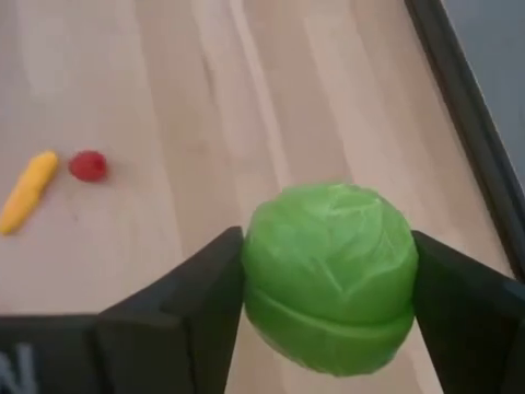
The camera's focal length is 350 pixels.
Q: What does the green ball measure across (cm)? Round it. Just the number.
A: 4
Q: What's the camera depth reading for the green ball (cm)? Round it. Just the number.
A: 8
